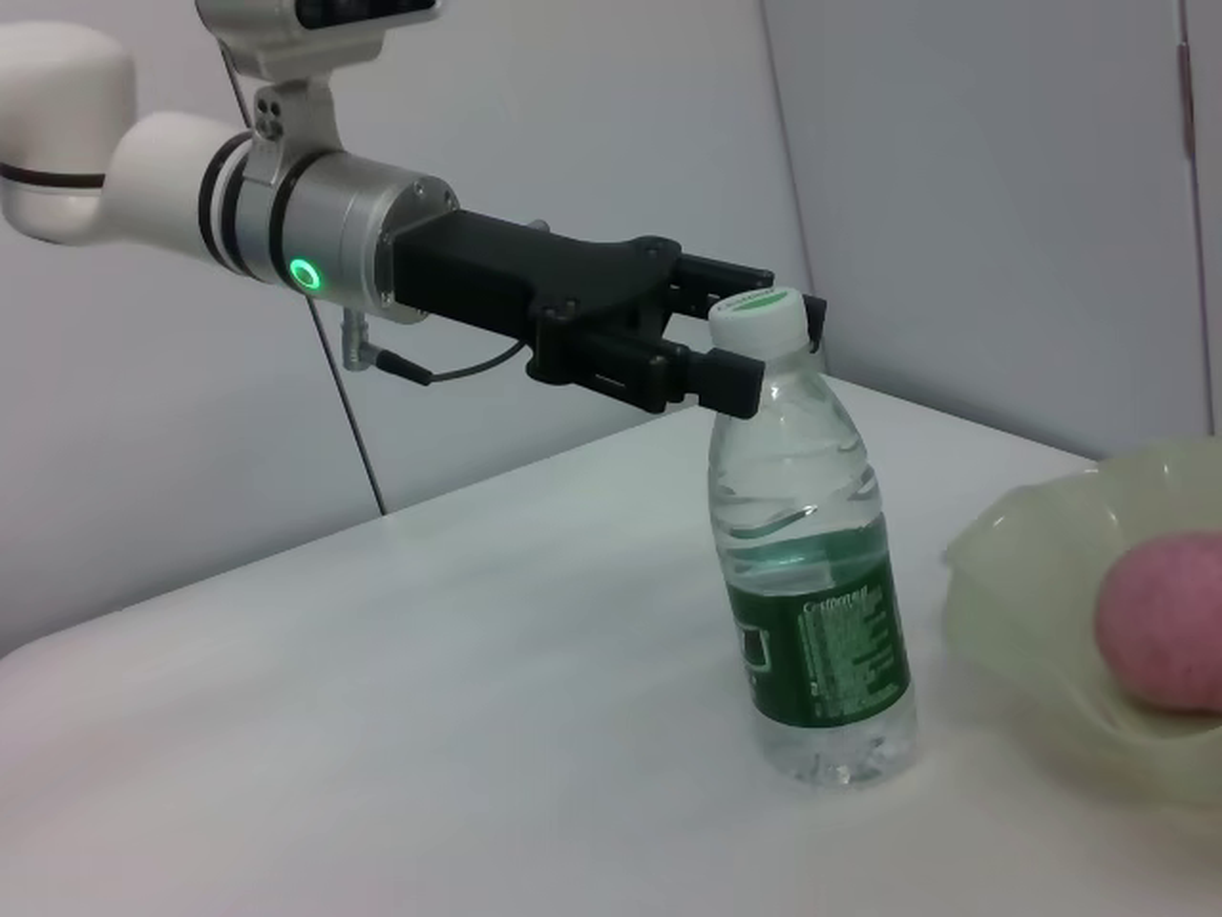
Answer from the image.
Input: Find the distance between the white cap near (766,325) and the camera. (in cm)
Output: 36.6 cm, roughly.
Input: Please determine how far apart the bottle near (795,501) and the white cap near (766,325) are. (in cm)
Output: Estimated: 5.8 cm.
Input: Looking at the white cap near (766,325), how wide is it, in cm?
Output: My estimate is 2.2 cm.
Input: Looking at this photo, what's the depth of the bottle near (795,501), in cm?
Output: It's about 37.5 cm away.
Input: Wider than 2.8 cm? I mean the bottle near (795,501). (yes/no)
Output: Yes
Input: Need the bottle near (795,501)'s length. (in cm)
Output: Roughly 17.8 cm at its longest.
